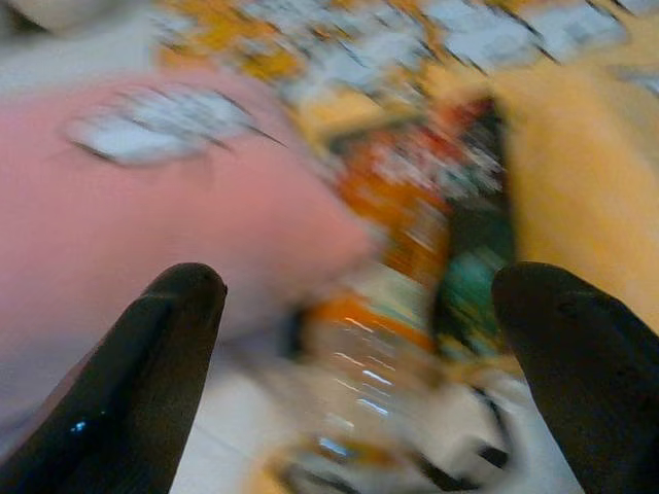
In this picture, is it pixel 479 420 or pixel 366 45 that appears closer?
pixel 479 420

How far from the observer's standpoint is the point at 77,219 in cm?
18.6

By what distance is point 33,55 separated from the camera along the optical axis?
81.9cm

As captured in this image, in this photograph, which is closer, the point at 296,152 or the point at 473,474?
the point at 473,474

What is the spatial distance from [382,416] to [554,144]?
0.179 m

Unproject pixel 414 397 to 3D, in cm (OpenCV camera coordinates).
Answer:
(3.6, 6.5, 17.8)

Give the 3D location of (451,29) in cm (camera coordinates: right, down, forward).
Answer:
(15.3, -26.9, 51.8)

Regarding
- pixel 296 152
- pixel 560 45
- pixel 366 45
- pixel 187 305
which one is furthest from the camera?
pixel 366 45

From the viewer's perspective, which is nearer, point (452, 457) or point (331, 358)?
point (452, 457)

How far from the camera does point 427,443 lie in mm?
162

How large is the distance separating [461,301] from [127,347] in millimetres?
191

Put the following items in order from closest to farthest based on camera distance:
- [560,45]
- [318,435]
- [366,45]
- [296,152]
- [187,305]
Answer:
[187,305], [318,435], [296,152], [560,45], [366,45]

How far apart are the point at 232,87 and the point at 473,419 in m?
0.219

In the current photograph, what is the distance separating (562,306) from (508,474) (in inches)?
3.82

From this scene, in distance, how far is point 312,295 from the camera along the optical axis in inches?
7.83

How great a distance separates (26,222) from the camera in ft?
0.611

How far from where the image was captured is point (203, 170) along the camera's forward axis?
198 mm

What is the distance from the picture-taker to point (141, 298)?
0.258 ft

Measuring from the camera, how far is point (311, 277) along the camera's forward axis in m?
0.192

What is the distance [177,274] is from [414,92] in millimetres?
353

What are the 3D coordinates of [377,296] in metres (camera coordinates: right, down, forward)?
(0.022, 0.024, 0.193)

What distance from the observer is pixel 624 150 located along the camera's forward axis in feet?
0.683

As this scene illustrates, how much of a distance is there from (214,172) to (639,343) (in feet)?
0.572
